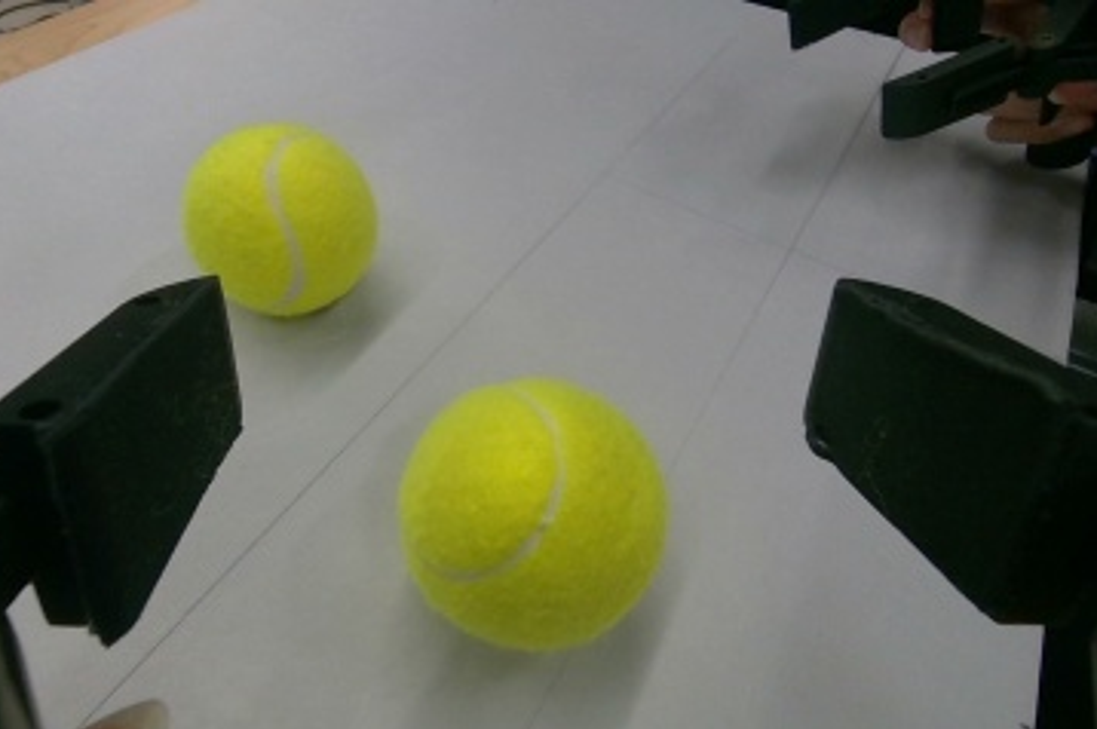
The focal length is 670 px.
I need the width of the yellow-green tennis ball @ (x=280, y=209).
=> Around 6.1cm
